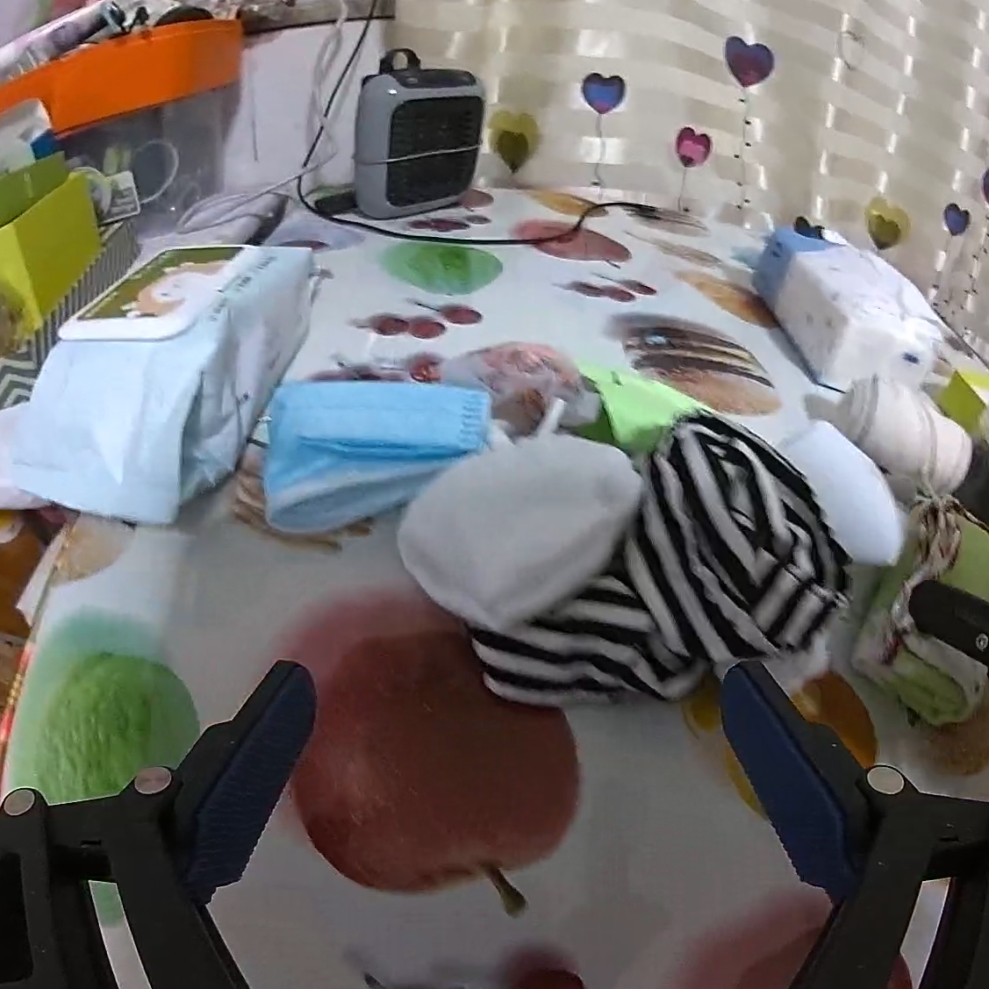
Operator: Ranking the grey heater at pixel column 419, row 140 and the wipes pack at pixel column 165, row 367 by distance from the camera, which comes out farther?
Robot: grey heater
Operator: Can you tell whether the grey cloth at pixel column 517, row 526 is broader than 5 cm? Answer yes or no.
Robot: yes
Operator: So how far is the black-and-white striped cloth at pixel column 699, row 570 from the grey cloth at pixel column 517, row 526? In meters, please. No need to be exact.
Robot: 0.05
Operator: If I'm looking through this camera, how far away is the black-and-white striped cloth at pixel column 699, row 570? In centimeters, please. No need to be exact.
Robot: 14
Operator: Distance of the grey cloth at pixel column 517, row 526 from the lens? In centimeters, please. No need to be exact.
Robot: 14
